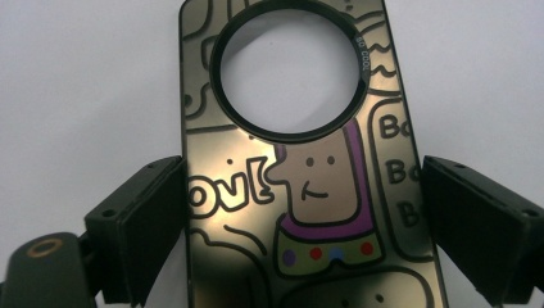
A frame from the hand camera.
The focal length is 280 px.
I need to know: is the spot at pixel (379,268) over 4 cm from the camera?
Yes
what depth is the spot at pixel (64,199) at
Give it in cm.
10.1 cm or so.
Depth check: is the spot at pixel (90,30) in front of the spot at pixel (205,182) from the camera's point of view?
No
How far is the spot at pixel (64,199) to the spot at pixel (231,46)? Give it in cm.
8.5 cm or so.
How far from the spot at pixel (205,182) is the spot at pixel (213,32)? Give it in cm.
I'd say 5.6 cm.
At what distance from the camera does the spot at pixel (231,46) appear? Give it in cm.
Roughly 11.3 cm.
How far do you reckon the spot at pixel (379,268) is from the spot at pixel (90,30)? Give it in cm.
About 14.2 cm, straight-line.
